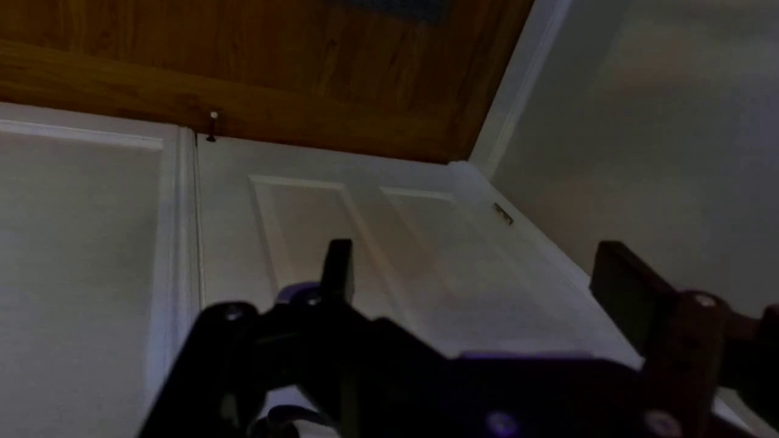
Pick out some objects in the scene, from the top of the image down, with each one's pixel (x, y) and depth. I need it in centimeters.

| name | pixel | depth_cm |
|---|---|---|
| brown wooden door | [349, 75] | 129.4 |
| white panel door | [455, 275] | 98.9 |

